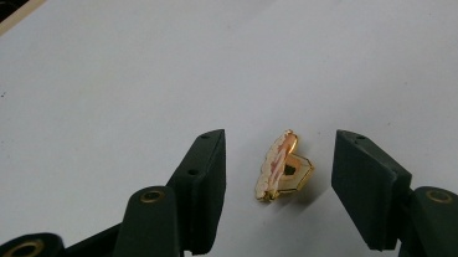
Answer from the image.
Find the true width of the small gold pin at <287, 169>. (in m) Answer: Something like 0.029 metres.
